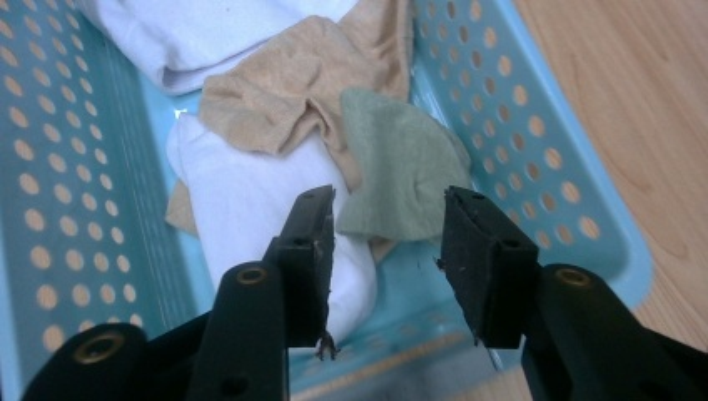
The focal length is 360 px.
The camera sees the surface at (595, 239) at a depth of 14 cm.
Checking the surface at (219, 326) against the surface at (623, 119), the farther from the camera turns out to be the surface at (623, 119).
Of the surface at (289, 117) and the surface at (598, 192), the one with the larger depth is the surface at (289, 117).
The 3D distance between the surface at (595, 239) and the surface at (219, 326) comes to 14 cm.
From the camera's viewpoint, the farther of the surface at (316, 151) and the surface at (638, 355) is the surface at (316, 151).
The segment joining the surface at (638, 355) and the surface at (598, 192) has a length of 9 cm.
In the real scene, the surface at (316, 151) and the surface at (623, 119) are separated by 19 cm, point to point.
